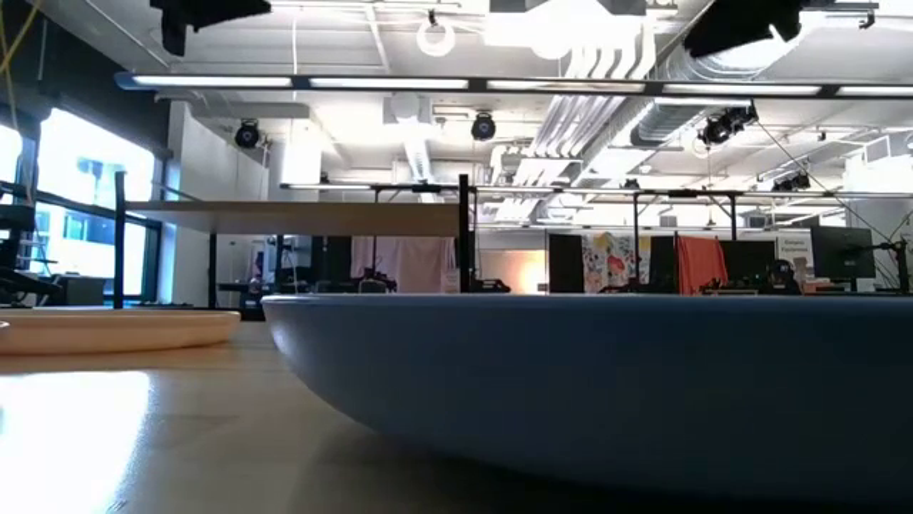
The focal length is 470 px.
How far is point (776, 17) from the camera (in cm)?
51.4
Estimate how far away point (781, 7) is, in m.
0.47
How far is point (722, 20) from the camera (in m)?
0.46
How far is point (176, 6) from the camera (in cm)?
44.9
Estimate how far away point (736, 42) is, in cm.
49.1
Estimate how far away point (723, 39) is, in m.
0.50
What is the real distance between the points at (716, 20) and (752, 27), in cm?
5.4
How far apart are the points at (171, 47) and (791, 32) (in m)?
0.66
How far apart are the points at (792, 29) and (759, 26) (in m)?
0.04
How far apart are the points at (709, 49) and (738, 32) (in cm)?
2.9
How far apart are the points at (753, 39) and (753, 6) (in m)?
0.08
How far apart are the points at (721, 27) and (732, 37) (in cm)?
4.7
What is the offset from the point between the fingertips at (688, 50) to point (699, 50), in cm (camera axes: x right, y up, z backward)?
1.5, 0.2, -0.5
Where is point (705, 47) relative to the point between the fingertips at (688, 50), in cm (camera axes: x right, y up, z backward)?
1.9, 0.4, -0.1
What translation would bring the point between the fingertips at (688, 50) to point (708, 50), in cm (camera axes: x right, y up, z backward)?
2.2, 0.0, 0.0
